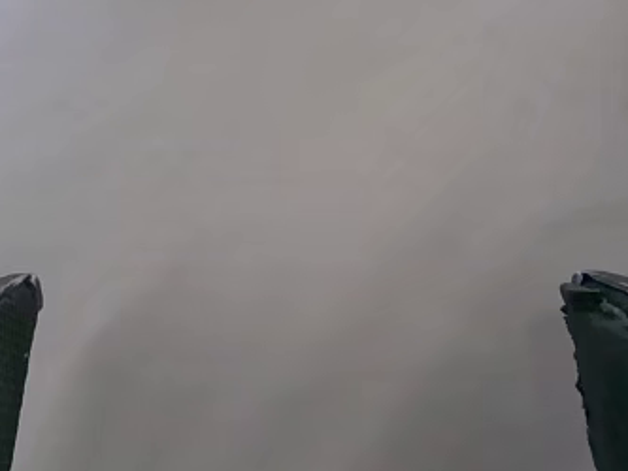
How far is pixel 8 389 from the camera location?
0.09 meters

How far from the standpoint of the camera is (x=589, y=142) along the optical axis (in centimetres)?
14.0

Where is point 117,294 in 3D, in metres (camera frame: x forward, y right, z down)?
(0.130, -0.035, 0.011)

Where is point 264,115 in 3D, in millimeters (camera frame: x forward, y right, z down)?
(152, -10, -25)

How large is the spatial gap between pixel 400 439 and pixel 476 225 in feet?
0.13

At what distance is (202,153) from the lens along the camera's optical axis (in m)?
0.15

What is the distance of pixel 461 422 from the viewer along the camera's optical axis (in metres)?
0.11

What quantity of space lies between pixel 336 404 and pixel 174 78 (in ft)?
0.28

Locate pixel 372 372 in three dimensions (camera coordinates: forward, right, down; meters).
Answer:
(0.116, 0.009, 0.021)

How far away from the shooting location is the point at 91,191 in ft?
0.48

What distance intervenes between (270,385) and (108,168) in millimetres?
60

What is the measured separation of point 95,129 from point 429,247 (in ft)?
0.25

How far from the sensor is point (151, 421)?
0.378 ft

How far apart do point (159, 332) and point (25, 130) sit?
0.06m

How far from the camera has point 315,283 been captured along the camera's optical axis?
0.13 m

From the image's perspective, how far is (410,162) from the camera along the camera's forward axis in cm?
14.1

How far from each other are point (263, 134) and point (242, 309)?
0.133ft

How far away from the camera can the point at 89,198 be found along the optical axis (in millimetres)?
144
